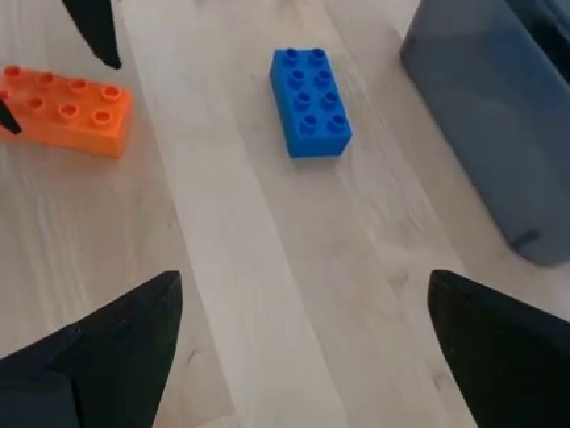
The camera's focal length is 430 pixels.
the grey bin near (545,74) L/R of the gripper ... right
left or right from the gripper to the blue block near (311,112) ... right
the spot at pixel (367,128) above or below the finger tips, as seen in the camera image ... above
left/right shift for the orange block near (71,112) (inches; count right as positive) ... -4.1
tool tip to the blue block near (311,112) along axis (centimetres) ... 14.3
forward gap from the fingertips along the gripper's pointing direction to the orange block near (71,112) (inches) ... 4.5
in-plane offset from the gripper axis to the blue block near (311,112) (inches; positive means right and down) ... (0.6, -1.0)
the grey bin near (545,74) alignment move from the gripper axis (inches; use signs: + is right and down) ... (4.6, -1.9)
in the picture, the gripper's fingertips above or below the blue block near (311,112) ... below
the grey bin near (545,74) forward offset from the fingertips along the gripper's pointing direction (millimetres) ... 106
